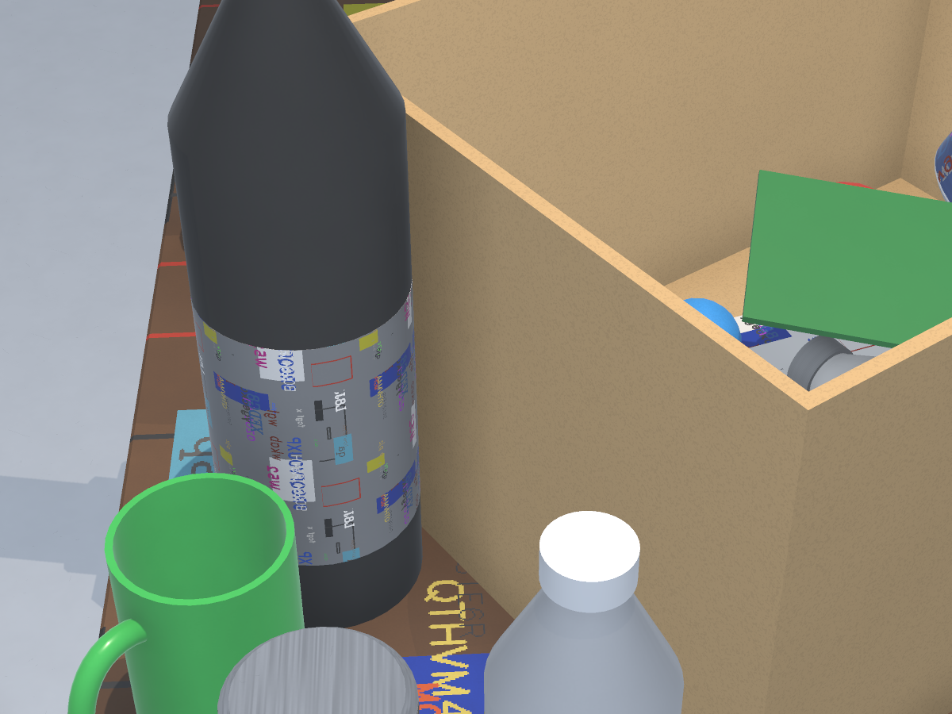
range to the surface at x=226, y=481	2.2 feet
the surface at x=103, y=105 ↔ the surface at x=74, y=125 distance	0.2 feet
estimated 3D distance, the surface at x=218, y=187 to the surface at x=449, y=545	0.8 feet
the surface at x=100, y=489 depth value	6.7 feet
the surface at x=103, y=105 distance from lens	9.0 feet
